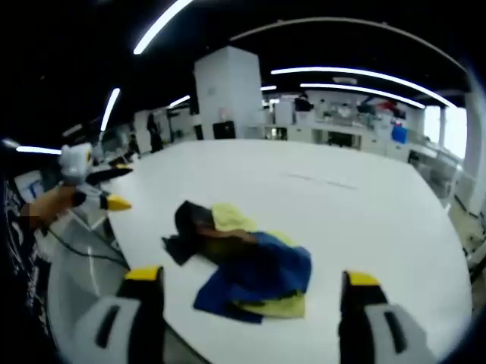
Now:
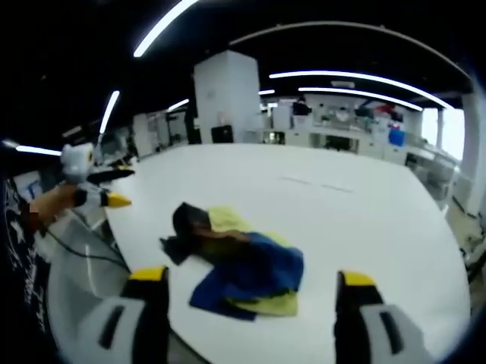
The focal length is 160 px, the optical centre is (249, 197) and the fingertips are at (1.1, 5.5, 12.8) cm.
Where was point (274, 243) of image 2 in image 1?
[280, 243]
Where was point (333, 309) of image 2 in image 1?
[338, 309]
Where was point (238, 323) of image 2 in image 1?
[245, 326]
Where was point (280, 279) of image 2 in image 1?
[287, 280]
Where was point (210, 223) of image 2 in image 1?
[214, 222]
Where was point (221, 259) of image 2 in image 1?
[226, 259]
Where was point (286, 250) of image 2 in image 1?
[292, 250]
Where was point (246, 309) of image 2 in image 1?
[252, 311]
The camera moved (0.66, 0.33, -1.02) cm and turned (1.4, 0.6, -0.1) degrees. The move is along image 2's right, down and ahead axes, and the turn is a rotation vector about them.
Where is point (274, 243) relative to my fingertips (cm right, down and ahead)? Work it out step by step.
Same point in image 1: (280, 243)
Lens distortion: small
Corrected for the turn = (280, 243) rotated by (-1.4, -0.6, 0.1) degrees = (278, 247)
Parallax in x = 278 - 274 = 4 px, too small to triangulate
Depth ≈ 21.5 cm
Right of the camera ≈ 3.4 cm
Down from the camera ≈ 6.6 cm
From the fingertips = (right, down, depth) - fingertips = (3.4, 6.6, 21.5) - (1.1, 5.5, 12.8) = (2.3, 1.1, 8.7) cm
Is that point where the fingertips would close? no
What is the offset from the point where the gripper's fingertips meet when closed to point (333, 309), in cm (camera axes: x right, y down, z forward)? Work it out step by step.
Same point in image 1: (338, 309)
Lens distortion: too large to triangulate
Depth ≈ 16.8 cm
Right of the camera ≈ 12.4 cm
Down from the camera ≈ 16.7 cm
From the fingertips = (right, down, depth) - fingertips = (12.4, 16.7, 16.8) - (1.1, 5.5, 12.8) = (11.3, 11.2, 4.0) cm
Is that point where the fingertips would close? no
